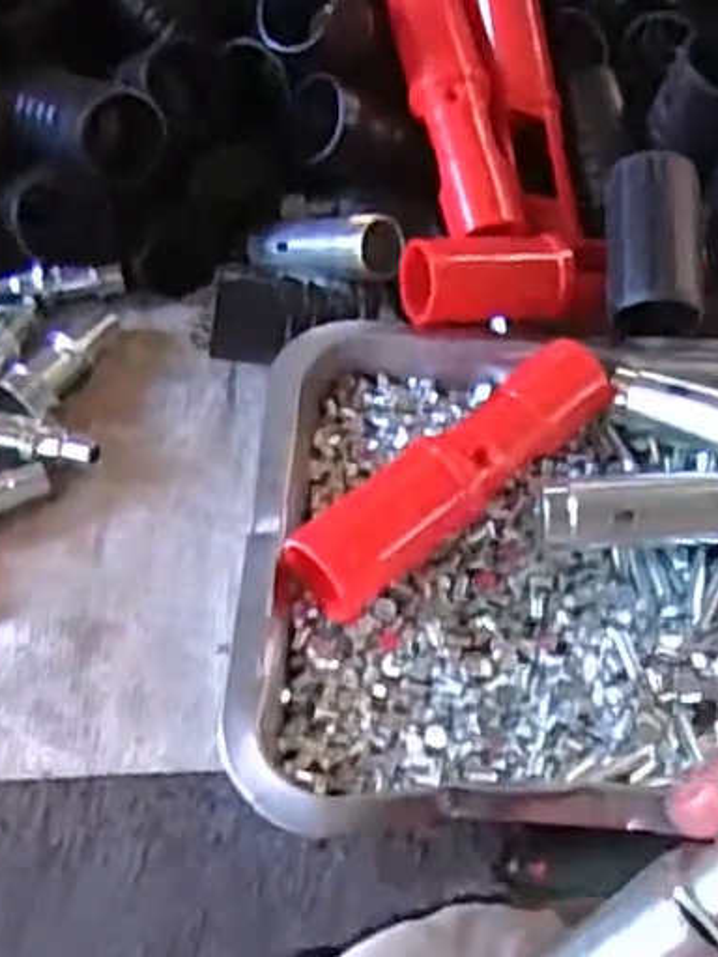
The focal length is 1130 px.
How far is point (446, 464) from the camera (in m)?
0.352
